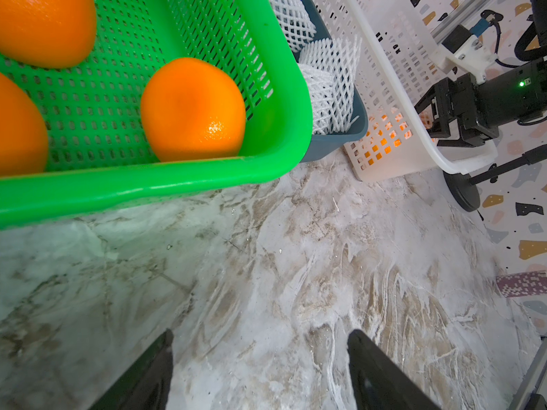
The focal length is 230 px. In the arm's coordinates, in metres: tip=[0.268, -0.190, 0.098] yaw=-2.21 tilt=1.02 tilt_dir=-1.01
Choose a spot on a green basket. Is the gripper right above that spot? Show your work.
Green basket: pixel (148, 185)
Going straight down, the gripper lands at: (199, 339)
Gap right in the picture ≈ -0.053 m
Gap up in the picture ≈ 0.050 m
Picture right, in the arm's axes = (cos(yaw), sin(yaw)) = (cos(-2.21), sin(-2.21)) = (-0.597, -0.803)
Picture up, in the arm's axes = (-sin(yaw), cos(yaw)) = (0.803, -0.597)
Move = gap right × picture right + gap up × picture up = -0.053 × (-0.597, -0.803) + 0.050 × (0.803, -0.597) = (0.072, 0.013) m
Target = tip + move = (0.268, -0.190) + (0.072, 0.013) = (0.340, -0.177) m
Length of the move = √(0.072² + 0.013²) = 0.073 m
Lined up (within 0.02 m)? 0.073 ≥ 0.02, so no
